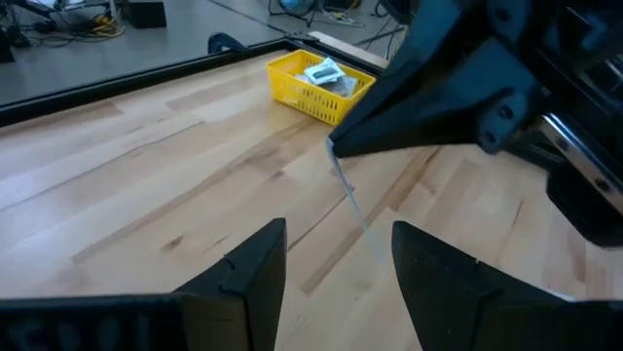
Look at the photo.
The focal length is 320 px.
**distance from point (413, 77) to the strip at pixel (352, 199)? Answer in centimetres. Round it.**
I get 25 centimetres.

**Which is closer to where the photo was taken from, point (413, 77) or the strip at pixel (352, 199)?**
The closer one is point (413, 77).

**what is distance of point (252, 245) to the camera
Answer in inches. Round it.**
3 inches or so.

